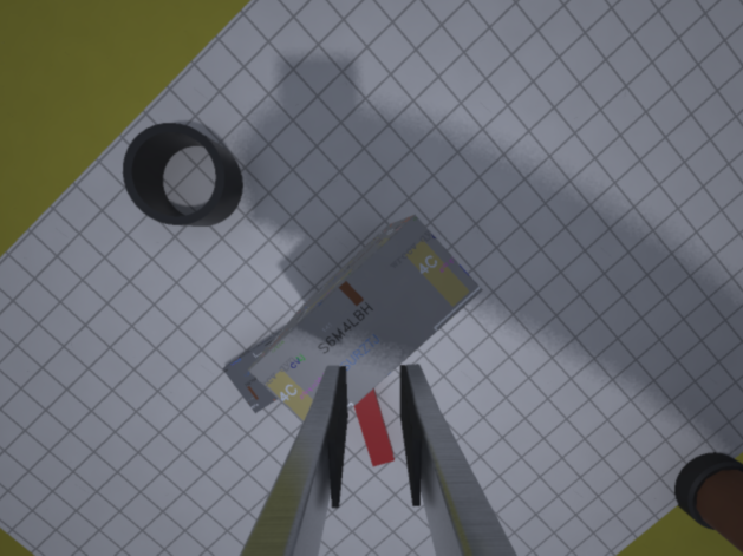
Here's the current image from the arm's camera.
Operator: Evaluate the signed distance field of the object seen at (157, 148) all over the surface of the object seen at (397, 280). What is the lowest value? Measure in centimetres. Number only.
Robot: 12.4
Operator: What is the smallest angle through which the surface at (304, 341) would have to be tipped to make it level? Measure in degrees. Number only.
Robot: 0
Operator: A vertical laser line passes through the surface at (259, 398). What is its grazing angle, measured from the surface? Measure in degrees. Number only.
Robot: 90
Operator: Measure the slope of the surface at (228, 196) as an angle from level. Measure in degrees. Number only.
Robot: 90
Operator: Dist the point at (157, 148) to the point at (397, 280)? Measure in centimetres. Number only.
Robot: 29.0
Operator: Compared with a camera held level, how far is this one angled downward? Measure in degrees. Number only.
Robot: 82
